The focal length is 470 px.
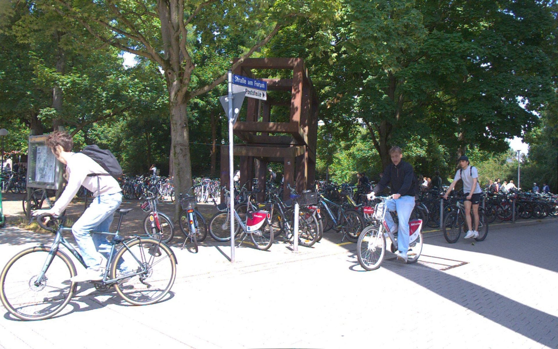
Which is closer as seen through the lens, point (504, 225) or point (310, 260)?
point (310, 260)

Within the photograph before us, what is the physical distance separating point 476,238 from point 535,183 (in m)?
31.2

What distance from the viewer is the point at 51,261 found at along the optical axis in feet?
24.2

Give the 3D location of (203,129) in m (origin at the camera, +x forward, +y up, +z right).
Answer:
(43.91, 3.72, -7.51)

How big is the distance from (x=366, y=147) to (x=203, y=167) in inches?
630

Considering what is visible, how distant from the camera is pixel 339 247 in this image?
9002 mm

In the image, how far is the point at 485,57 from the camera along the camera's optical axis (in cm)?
1333

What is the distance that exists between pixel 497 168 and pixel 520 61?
3603cm

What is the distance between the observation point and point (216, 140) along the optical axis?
150ft

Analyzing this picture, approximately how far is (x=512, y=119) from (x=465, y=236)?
5647mm

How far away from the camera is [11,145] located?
132 ft

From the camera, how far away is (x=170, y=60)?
10.6m

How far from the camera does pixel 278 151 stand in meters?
13.7

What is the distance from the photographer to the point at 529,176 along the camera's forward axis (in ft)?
151

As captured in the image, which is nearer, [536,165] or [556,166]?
[556,166]

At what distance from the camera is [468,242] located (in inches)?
422

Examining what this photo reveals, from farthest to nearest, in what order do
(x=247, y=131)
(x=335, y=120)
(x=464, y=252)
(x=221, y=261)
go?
(x=335, y=120)
(x=247, y=131)
(x=464, y=252)
(x=221, y=261)

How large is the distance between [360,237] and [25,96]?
46.0ft

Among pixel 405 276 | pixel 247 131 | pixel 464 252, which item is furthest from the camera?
pixel 247 131

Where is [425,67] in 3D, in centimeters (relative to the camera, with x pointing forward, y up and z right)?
(1307, 277, 394)

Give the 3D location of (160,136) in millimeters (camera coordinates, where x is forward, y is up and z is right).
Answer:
(39310, 2830, -10293)

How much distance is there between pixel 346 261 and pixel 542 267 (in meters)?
3.40

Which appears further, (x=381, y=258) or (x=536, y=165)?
(x=536, y=165)
